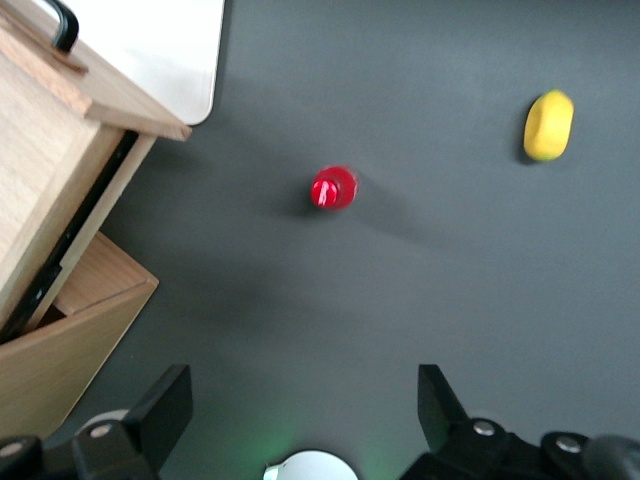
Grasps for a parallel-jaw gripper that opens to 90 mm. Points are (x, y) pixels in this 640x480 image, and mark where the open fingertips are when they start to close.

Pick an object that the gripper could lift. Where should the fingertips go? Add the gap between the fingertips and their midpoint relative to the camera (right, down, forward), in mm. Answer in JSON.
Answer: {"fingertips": [[320, 167], [346, 214]], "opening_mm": 56, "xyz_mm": [9, -52, 406]}

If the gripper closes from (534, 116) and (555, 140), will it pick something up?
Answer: No

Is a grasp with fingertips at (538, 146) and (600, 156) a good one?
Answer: No

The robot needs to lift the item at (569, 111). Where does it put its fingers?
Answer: [[520, 103], [568, 152]]

